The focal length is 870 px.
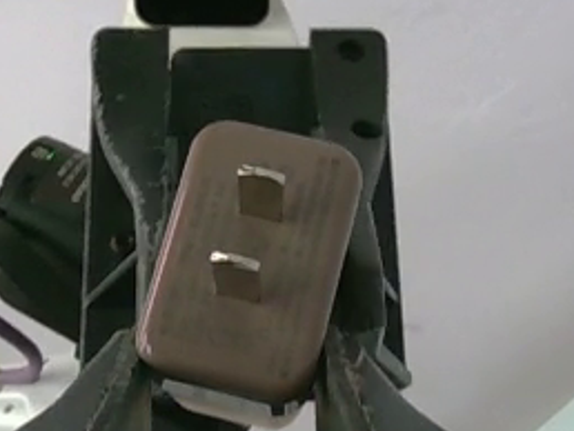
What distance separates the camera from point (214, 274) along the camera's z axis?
12.9 cm

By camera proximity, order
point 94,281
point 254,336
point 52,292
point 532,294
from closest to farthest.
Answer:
point 254,336
point 94,281
point 52,292
point 532,294

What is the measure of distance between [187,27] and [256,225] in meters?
0.17

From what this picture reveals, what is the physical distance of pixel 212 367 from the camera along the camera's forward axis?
128mm

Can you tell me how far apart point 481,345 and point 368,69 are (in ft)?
1.71

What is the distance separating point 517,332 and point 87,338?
1.862ft

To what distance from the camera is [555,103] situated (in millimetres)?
711

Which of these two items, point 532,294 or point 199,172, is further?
point 532,294

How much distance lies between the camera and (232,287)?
130 mm

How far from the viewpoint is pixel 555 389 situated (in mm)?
750

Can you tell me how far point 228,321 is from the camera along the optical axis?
0.13m

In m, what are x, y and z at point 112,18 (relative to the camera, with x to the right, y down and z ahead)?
(-0.140, -0.155, 0.712)

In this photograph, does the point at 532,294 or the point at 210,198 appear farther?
the point at 532,294

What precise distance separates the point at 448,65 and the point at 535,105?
0.248 feet

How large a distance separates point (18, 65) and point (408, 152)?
12.73 inches

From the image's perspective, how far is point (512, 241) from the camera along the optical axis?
0.73 metres

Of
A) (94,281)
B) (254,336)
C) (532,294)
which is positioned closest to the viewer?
(254,336)

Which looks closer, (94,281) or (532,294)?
(94,281)

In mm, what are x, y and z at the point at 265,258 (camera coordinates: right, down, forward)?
(-3, 7, 134)

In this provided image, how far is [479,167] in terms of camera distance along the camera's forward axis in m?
0.72

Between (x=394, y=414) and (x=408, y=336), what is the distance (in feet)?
2.12

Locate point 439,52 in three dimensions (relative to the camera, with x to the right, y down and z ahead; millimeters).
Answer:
(117, -125, 705)

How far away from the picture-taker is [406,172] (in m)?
0.72
